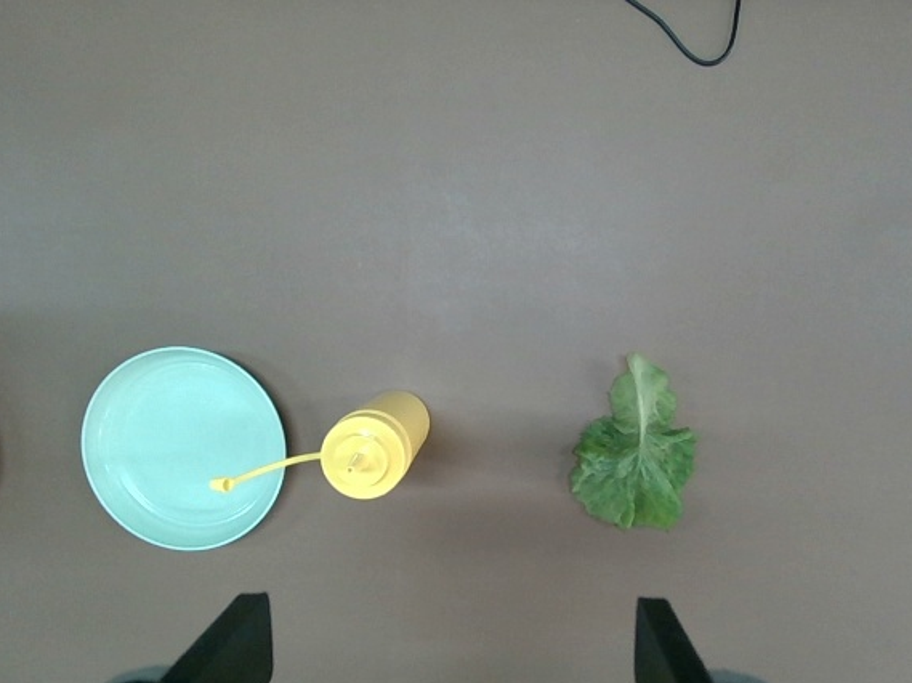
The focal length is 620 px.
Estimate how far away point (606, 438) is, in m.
0.60
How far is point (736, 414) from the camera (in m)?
0.60
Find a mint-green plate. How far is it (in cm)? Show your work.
Position in the image: (178, 417)
Edges: (82, 448), (284, 448)
Size in pixels = 284 − 82 = 202 px
True size ≈ 19.6 cm
Distance = focal length × true size ÷ size in pixels = 620 × 19.6 ÷ 202 = 60.2 cm
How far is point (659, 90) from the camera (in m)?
0.57
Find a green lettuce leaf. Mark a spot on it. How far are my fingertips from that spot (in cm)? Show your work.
Where the fingertips would meet: pixel (459, 613), depth ≈ 16.4 cm
Green lettuce leaf: pixel (633, 460), depth ≈ 59.2 cm
Ahead = object depth − fingertip depth = 59.2 − 16.4 = 42.8 cm
Right of the fingertips ≈ 13.8 cm
Down from the fingertips ≈ 1.0 cm
Total distance = √(ahead² + right² + down²) = √(42.8² + 13.8² + 1.0²) = 45.0 cm
